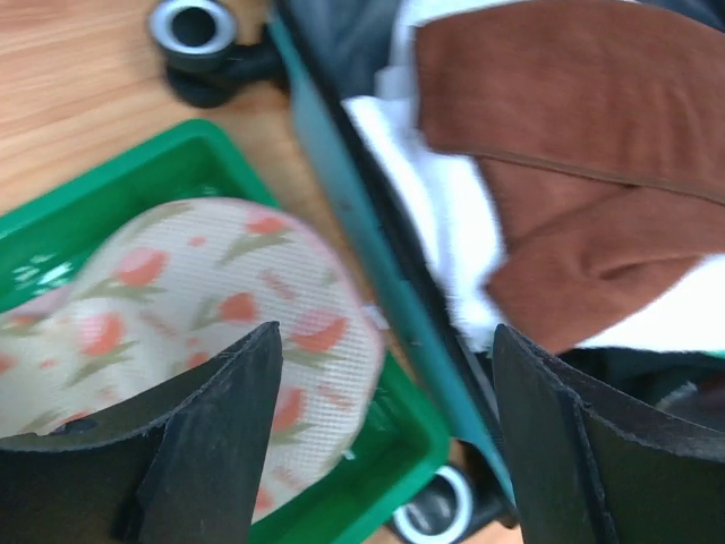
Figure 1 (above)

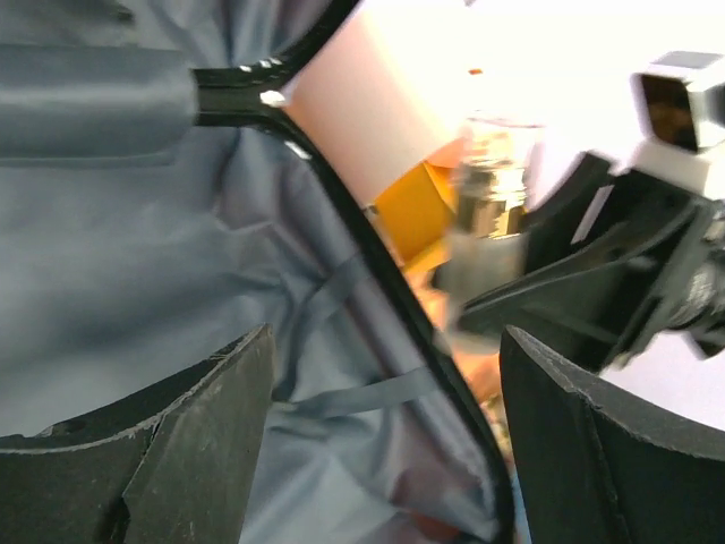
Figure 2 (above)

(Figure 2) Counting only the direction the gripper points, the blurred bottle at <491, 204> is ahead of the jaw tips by 3.2 in.
